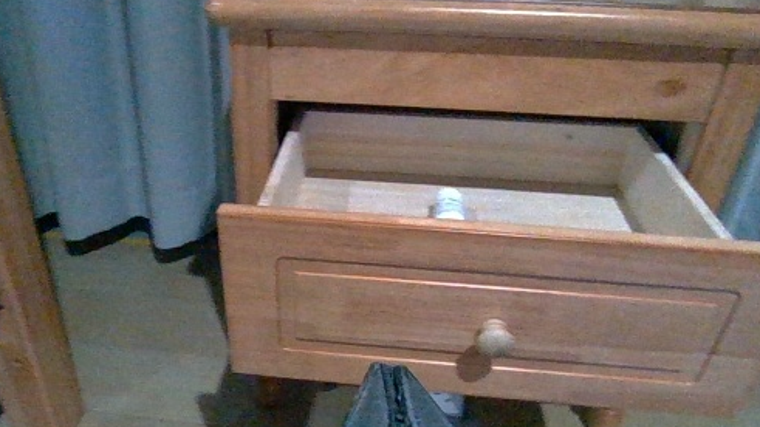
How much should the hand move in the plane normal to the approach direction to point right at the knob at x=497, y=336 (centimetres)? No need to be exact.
right 10 cm and down 17 cm
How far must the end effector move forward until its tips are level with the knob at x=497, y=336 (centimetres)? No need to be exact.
24 cm
